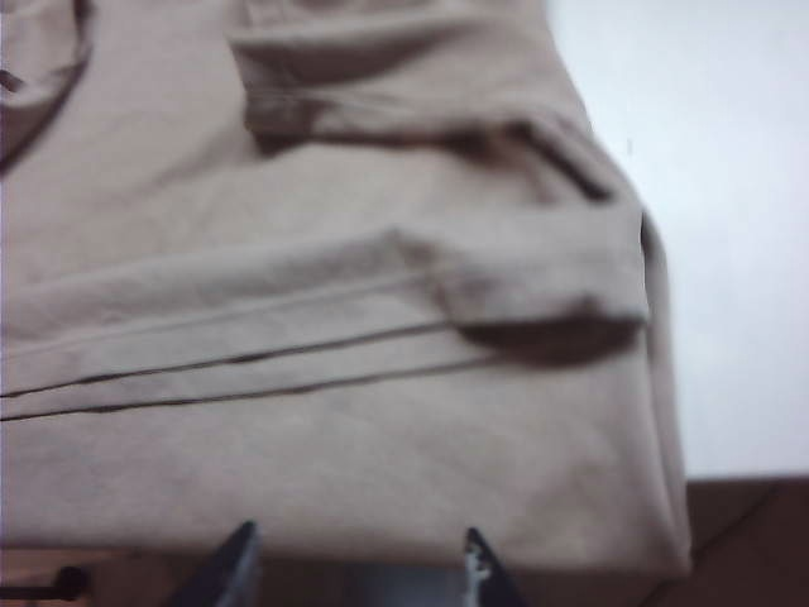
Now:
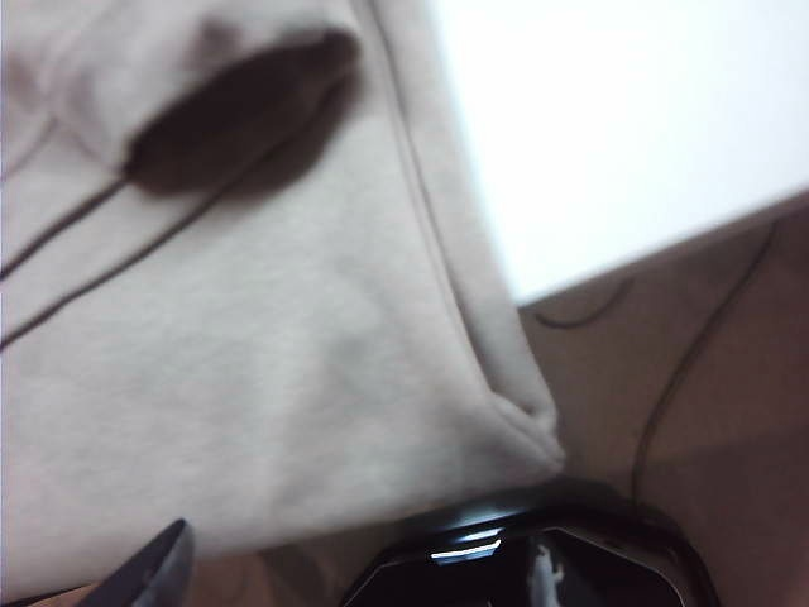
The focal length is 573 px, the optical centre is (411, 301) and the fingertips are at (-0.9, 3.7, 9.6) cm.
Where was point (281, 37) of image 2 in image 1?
[621, 316]
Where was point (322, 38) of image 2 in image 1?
[636, 320]
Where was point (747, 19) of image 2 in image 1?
out of view
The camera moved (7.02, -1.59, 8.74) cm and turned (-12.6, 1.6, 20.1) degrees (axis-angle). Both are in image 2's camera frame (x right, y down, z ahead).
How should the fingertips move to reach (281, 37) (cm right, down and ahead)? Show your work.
Match in image 1: (621, 316)
Lens distortion: small
Corrected for the turn = (621, 316) rotated by (12.6, -1.6, -20.1) degrees = (580, 119)
Disparity in x = 580 - 281 = 299 px
Pixels from centre = 580 - 411 = 169 px
Depth = (focal length * move right - pixels from centre * move ahead) / disparity = (573 * 7.02 - 169 * 8.74) / 299 = (4022.46 - 1477.06) / 299 = 2545.4 / 299 = 8.5 cm
Right of the camera = (x - centre x) * depth / focal length = (281 - 411) * 8.5 / 573 = -1.9 cm
Down from the camera = (y - centre y) * depth / focal length = (37 - 301) * 8.5 / 573 = -3.9 cm
Offset = (right, down, depth) - fingertips = (-1.9, -3.9, 8.5) - (-0.9, 3.7, 9.6) = (-1.0, -7.6, -1.1) cm
Between the fingers? no
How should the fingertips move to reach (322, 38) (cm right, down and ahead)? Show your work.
Match in image 1: (636, 320)
Lens distortion: small
Corrected for the turn = (636, 320) rotated by (12.6, -1.6, -20.1) degrees = (595, 117)
Disparity in x = 595 - 322 = 273 px
Pixels from centre = 595 - 411 = 184 px
Depth = (focal length * move right - pixels from centre * move ahead) / disparity = (573 * 7.02 - 184 * 8.74) / 273 = (4022.46 - 1608.16) / 273 = 2414.3 / 273 = 8.8 cm
Right of the camera = (x - centre x) * depth / focal length = (322 - 411) * 8.8 / 573 = -1.4 cm
Down from the camera = (y - centre y) * depth / focal length = (38 - 301) * 8.8 / 573 = -4.0 cm
Offset = (right, down, depth) - fingertips = (-1.4, -4.0, 8.8) - (-0.9, 3.7, 9.6) = (-0.5, -7.7, -0.8) cm
Between the fingers? no
